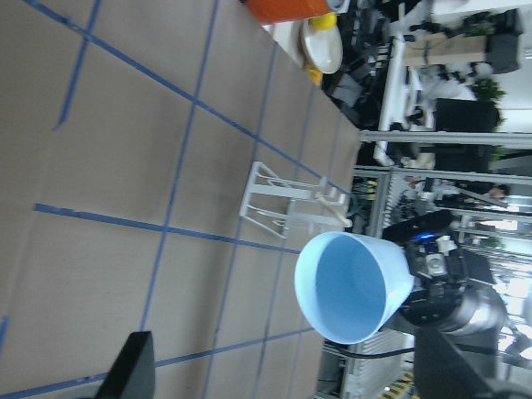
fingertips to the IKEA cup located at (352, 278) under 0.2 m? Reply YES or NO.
NO
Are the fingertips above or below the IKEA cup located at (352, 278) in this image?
below
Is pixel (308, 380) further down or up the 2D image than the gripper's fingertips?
down
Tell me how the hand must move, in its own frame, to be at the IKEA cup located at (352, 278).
0.097 m right, 0.070 m down, 0.280 m forward
